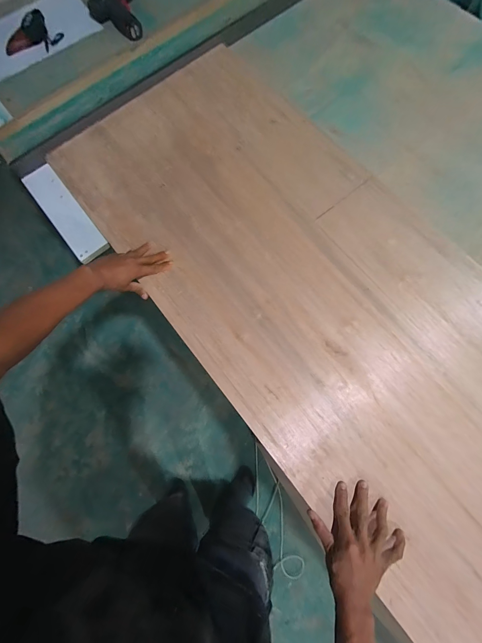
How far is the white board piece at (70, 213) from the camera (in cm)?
71.1
